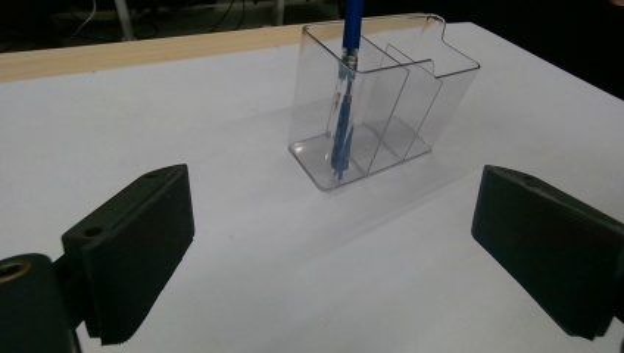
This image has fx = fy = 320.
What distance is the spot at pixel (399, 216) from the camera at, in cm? 23.8 cm
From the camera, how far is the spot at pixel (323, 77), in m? 0.194 m
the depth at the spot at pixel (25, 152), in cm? 22.8 cm
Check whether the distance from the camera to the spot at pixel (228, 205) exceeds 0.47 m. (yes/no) No
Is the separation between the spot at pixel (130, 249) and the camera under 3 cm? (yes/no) No
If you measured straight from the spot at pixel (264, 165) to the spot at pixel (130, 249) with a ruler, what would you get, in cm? 19.1 cm
